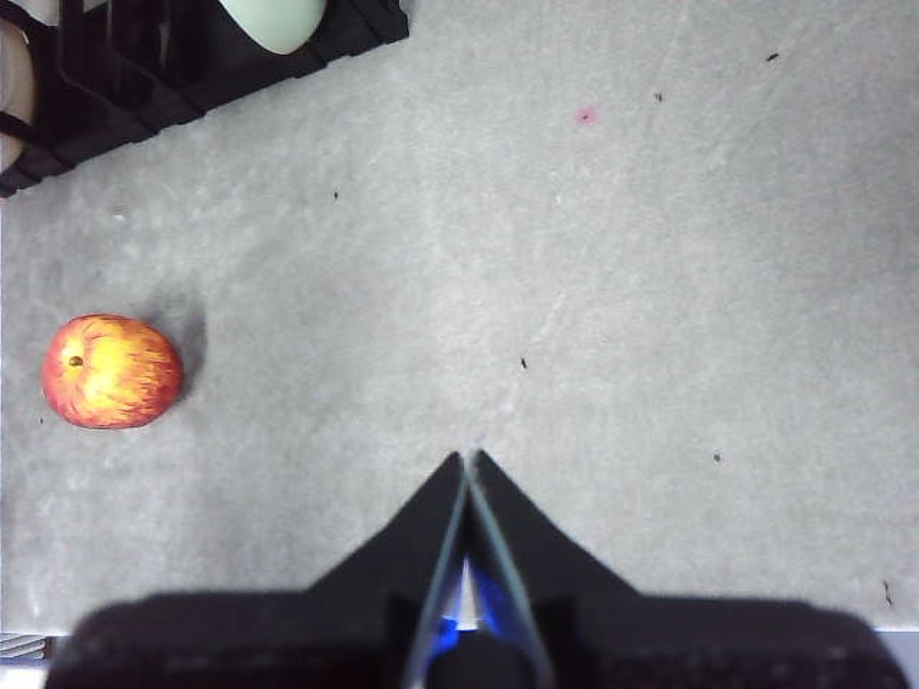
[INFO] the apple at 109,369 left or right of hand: left
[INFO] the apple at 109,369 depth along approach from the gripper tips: 23.6 cm
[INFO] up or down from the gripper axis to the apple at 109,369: down
